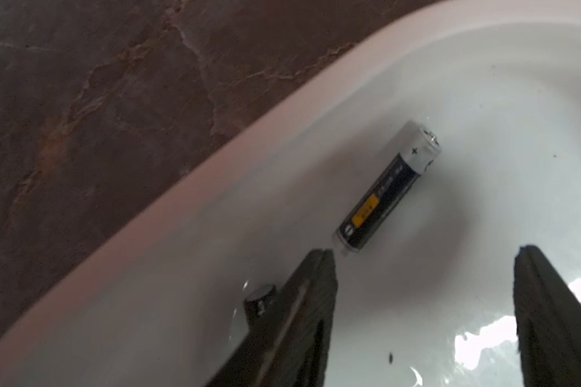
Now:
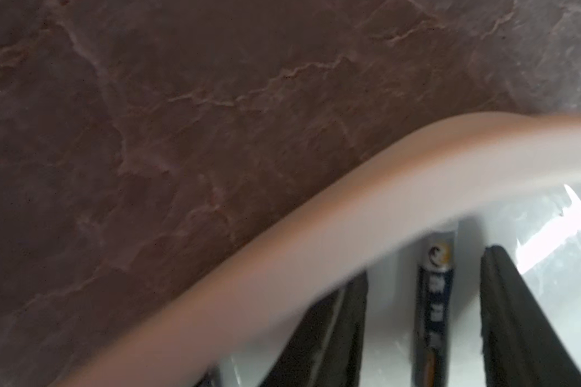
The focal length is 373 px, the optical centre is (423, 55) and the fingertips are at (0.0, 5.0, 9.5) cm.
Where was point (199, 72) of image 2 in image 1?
[268, 55]
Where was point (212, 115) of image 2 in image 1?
[278, 86]
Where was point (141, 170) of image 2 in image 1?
[226, 130]
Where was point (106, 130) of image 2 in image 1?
[203, 101]
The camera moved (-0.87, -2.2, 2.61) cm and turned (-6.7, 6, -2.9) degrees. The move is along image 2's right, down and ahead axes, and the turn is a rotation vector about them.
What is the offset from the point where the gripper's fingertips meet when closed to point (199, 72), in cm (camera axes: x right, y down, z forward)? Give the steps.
In image 1: (268, 55)
Lens distortion: small
Without the rotation = (268, 55) rotated by (6.7, -6, 2.9) degrees = (220, 1)
Parallax in y = 1 − 72 = -71 px
Pixels from centre = 1 − 55 = -54 px
Depth = (focal length × move down − pixels from centre × move ahead) ÷ parallax = (373 × (-2.2) − (-54) × 2.61) ÷ (-71) = (-820.6 − (-140.94)) ÷ (-71) = -679.66 ÷ (-71) = 9.6 cm
Right of the camera = (x − centre x) × depth ÷ focal length = (199 − 423) × 9.6 ÷ 373 = -5.8 cm
Down from the camera = (y − centre y) × depth ÷ focal length = (72 − 55) × 9.6 ÷ 373 = 0.4 cm
From the fingertips = (right, down, depth) − fingertips = (-5.8, 0.4, 9.6) − (0.0, 5.0, 9.5) = (-5.8, -4.6, 0.1) cm
Between the fingers? no
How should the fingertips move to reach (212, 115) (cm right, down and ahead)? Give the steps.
In image 1: (278, 86)
Lens distortion: small
Without the rotation = (278, 86) rotated by (6.7, -6, 2.9) degrees = (231, 34)
Parallax in y = 34 − 115 = -81 px
Pixels from centre = 34 − 55 = -21 px
Depth = (focal length × move down − pixels from centre × move ahead) ÷ parallax = (373 × (-2.2) − (-21) × 2.61) ÷ (-81) = (-820.6 − (-54.81)) ÷ (-81) = -765.79 ÷ (-81) = 9.5 cm
Right of the camera = (x − centre x) × depth ÷ focal length = (212 − 423) × 9.5 ÷ 373 = -5.4 cm
Down from the camera = (y − centre y) × depth ÷ focal length = (115 − 55) × 9.5 ÷ 373 = 1.5 cm
From the fingertips = (right, down, depth) − fingertips = (-5.4, 1.5, 9.5) − (0.0, 5.0, 9.5) = (-5.4, -3.5, 0.0) cm
Between the fingers? no
